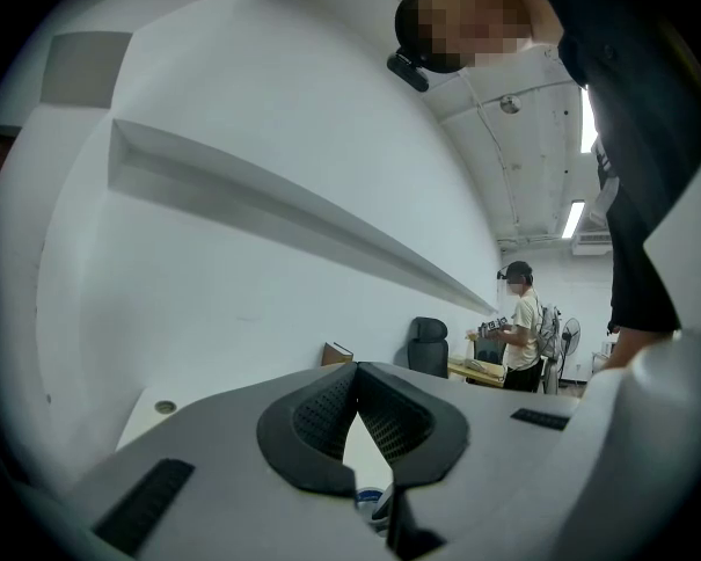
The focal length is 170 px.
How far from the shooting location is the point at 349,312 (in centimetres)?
79.3

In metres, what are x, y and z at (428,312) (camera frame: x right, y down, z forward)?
(0.585, 0.243, 1.242)

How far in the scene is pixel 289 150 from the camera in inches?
17.45

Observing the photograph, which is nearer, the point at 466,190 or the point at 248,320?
the point at 248,320

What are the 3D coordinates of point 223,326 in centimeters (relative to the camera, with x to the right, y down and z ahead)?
(-40.8, 14.8, 48.4)

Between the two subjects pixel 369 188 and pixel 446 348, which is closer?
pixel 369 188

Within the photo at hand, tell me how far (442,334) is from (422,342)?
231mm

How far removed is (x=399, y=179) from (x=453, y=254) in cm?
75.8

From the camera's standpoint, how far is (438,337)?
1137 mm

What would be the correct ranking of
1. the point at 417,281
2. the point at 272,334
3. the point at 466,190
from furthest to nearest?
1. the point at 466,190
2. the point at 417,281
3. the point at 272,334

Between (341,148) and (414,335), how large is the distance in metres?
1.156

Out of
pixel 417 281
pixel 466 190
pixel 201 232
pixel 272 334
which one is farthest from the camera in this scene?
pixel 466 190

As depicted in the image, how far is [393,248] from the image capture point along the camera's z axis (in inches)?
32.17

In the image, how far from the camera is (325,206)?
0.570 meters

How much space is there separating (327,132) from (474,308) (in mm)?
2481

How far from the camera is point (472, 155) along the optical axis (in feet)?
5.044

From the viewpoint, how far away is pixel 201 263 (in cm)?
43.8

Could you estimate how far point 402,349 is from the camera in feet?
3.494

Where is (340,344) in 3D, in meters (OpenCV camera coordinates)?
(-0.048, 0.292, 0.766)

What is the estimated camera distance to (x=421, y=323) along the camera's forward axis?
44.49 inches

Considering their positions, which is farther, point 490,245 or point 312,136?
point 490,245

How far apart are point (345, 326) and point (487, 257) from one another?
7.621 feet

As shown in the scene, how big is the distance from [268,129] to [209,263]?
1.457 ft
